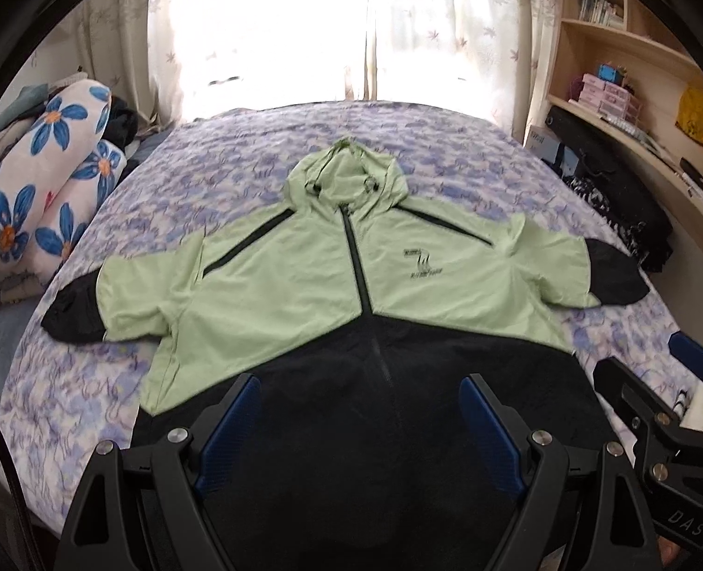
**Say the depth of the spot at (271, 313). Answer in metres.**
about 0.36 metres

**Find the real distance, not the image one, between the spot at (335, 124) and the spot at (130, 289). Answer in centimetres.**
about 78 centimetres

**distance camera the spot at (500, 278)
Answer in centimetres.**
about 39 centimetres

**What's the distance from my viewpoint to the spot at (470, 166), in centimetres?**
about 68 centimetres

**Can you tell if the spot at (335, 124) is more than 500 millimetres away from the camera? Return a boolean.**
true

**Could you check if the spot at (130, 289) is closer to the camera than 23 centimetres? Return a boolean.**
false

